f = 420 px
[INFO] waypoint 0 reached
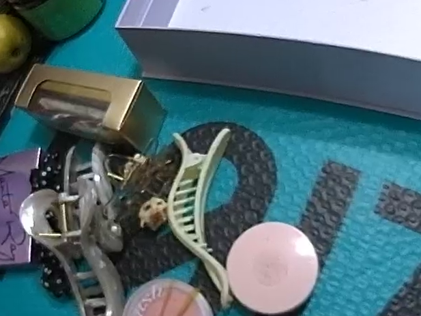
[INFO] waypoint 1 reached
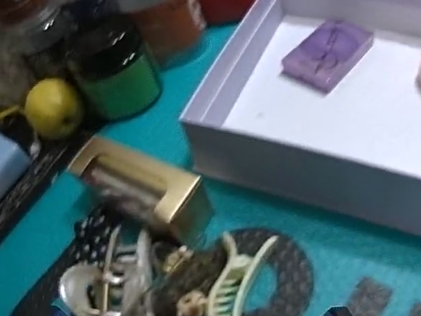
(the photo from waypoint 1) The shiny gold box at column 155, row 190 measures 44 millimetres across.
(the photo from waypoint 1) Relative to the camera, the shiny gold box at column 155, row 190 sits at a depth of 275 millimetres.
